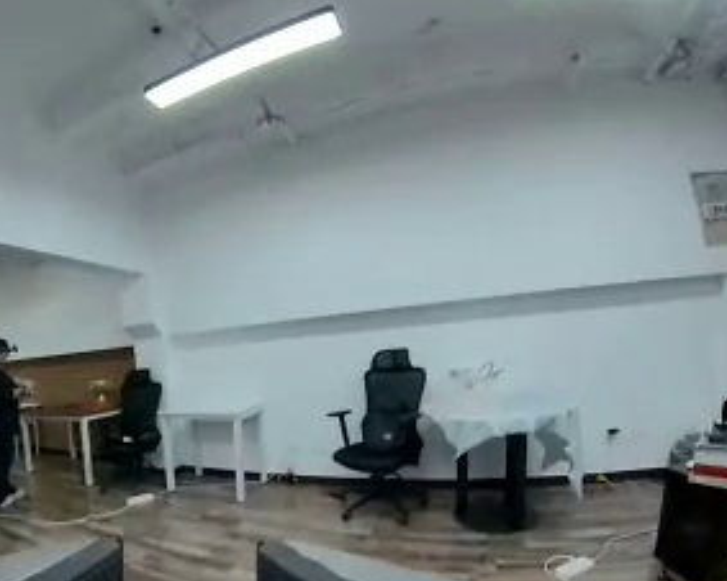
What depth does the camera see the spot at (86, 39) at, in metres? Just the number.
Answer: 2.178
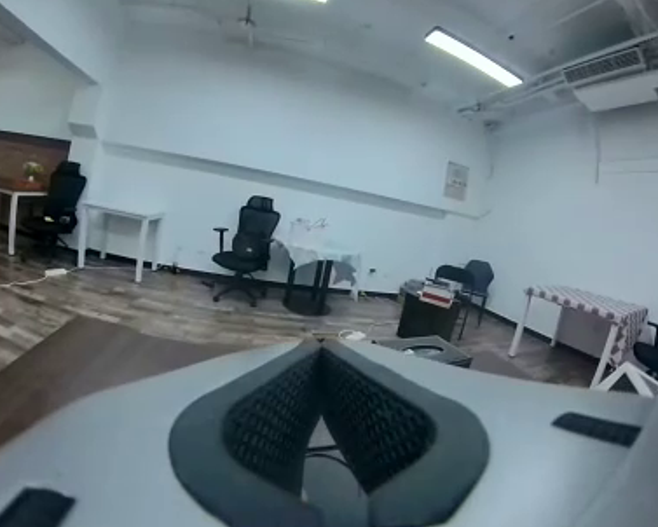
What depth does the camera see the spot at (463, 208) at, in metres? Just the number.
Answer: 4.105
